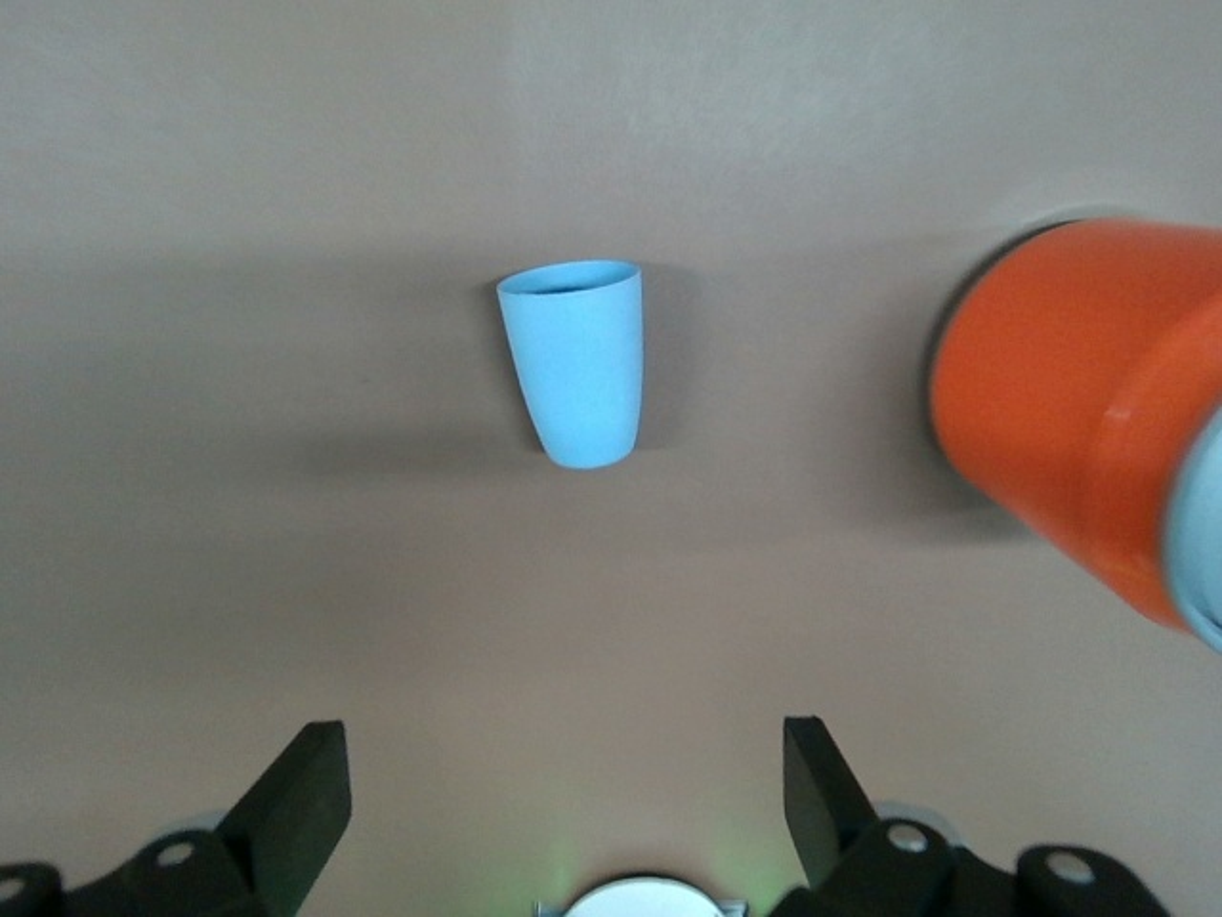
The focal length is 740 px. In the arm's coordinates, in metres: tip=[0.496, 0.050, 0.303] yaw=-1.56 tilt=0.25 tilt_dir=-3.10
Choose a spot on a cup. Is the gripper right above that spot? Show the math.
Cup: pixel (575, 362)
Where the gripper would land: (587, 402)
Gap right in the image: about -0.006 m
Gap up in the image: about 0.024 m
Image right, in the arm's axes = (cos(yaw), sin(yaw)) = (cos(-1.56), sin(-1.56)) = (0.011, -1.000)
Image up, in the arm's axes = (-sin(yaw), cos(yaw)) = (1.000, 0.011)
Move = gap right * image right + gap up * image up = -0.006 * (0.011, -1.000) + 0.024 * (1.000, 0.011) = (0.024, 0.006) m
New position = tip + move = (0.496, 0.050) + (0.024, 0.006) = (0.520, 0.056) m
Length of the move = sqrt(0.024^2 + 0.006^2) = 0.025 m
Lined up (within 0.02 m)? 0.025 >= 0.02, so no
